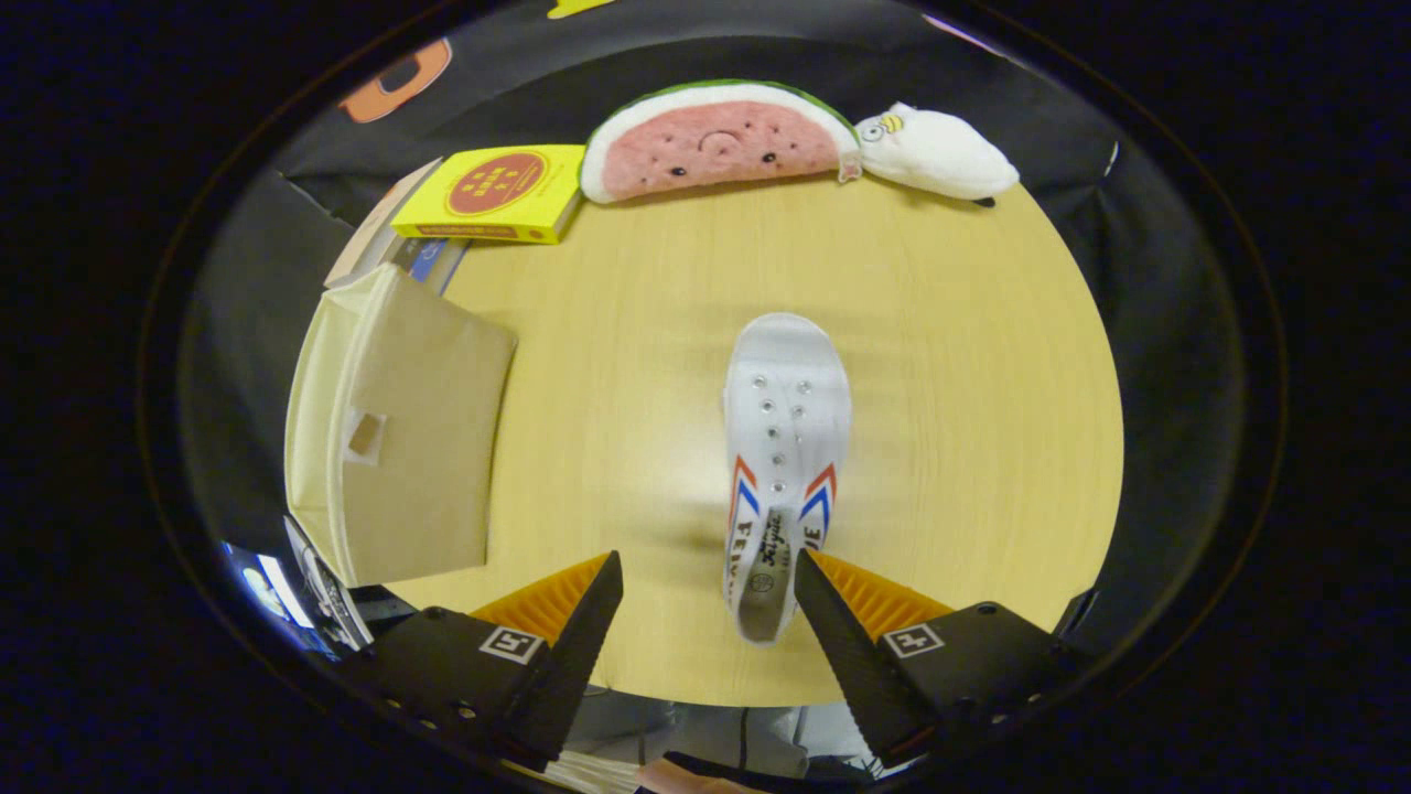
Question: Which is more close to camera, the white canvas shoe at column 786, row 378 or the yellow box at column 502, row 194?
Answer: white canvas shoe

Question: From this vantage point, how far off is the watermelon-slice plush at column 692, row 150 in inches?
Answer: 9.4

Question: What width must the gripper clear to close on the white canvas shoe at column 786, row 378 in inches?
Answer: 2.4

